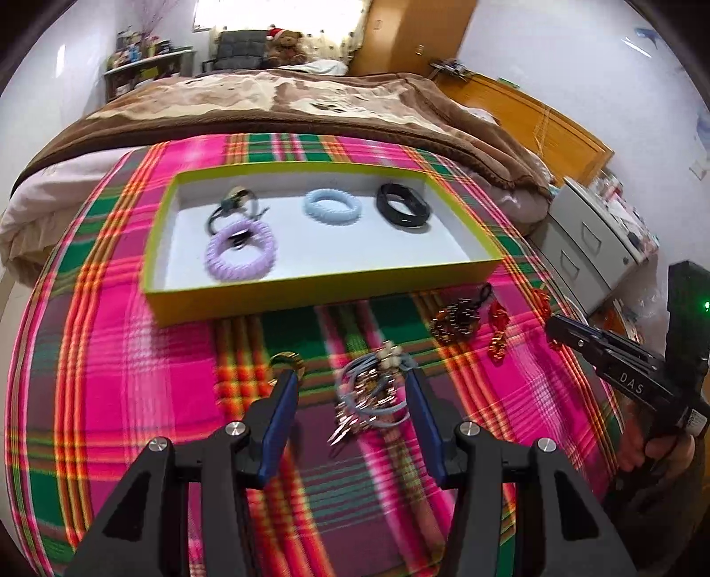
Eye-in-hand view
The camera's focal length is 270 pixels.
For point <477, 494> and point <354, 498>, which is farther from the camera?
Point <354, 498>, it's more distant.
Guess how far point <475, 114> is from the lens.
It's 113.8cm away.
Give me the range from the camera to point <123, 375>.
It's 11.8cm away.
